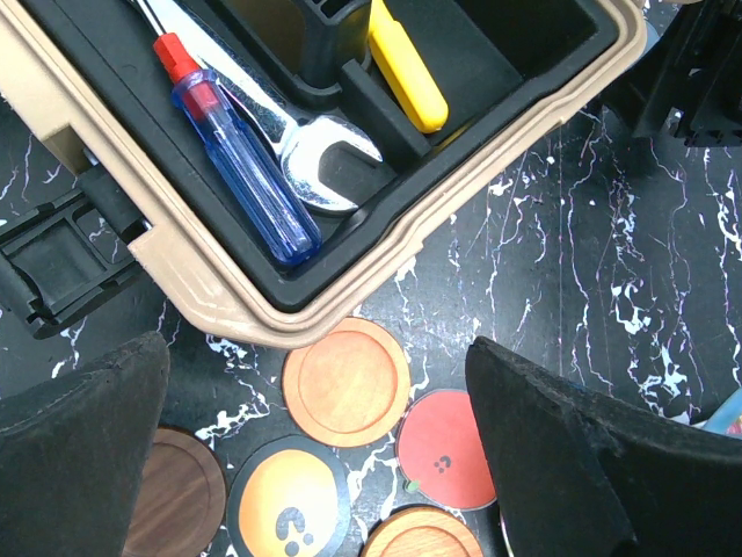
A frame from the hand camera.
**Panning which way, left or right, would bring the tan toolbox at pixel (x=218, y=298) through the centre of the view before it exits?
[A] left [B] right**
A

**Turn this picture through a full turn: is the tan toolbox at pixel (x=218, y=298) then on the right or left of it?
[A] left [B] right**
A

